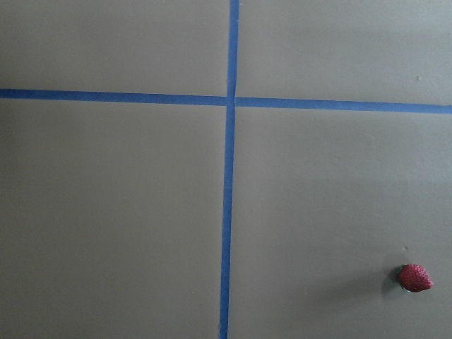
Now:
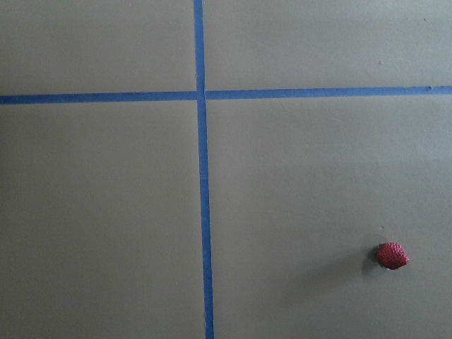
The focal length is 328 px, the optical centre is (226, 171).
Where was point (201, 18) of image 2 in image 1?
[236, 20]
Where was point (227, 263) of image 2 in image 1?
[245, 275]
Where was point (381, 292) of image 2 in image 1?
[399, 312]
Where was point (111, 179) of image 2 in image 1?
[132, 182]
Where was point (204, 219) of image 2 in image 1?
[225, 229]
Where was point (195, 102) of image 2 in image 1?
[224, 108]
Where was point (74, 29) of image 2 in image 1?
[102, 23]
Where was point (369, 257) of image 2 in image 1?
[389, 277]
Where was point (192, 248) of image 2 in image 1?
[211, 258]
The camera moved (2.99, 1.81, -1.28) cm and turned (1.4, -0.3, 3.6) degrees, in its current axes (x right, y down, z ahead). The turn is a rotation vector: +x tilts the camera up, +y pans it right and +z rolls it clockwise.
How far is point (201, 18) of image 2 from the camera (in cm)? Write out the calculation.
In image 1: (236, 20)
Lens distortion: small
Without the rotation = (236, 20) rotated by (-1.4, 0.3, -3.6) degrees = (228, 29)
Shift in x = 228 - 201 = 27 px
Pixels from centre = 228 - 226 = 2 px
Depth = (focal length * move right - pixels from centre * move ahead) / shift = (328 * 2.99 - 2 * (-1.28)) / 27 = (980.72 - (-2.56)) / 27 = 983.28 / 27 = 36.4 cm
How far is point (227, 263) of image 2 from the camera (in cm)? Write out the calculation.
In image 1: (245, 275)
Lens distortion: small
Without the rotation = (245, 275) rotated by (-1.4, 0.3, -3.6) degrees = (254, 282)
Shift in x = 254 - 227 = 27 px
Pixels from centre = 254 - 226 = 28 px
Depth = (focal length * move right - pixels from centre * move ahead) / shift = (328 * 2.99 - 28 * (-1.28)) / 27 = (980.72 - (-35.84)) / 27 = 1016.56 / 27 = 37.7 cm
